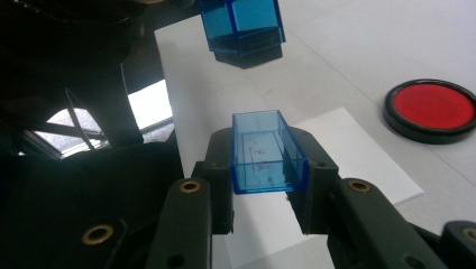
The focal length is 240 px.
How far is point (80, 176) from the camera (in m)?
0.265
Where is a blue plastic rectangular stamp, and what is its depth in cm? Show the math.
Location: (269, 165)
Endpoints: (233, 153), (302, 150)
Apparent size = √((302 - 233)² + (153 - 150)²) = 69 px
Physical size ≈ 2.5 cm
Depth = focal length × physical size / apparent size = 240 × 2.5 / 69 = 8.7 cm
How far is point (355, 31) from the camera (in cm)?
32.1
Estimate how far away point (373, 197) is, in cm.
6.7
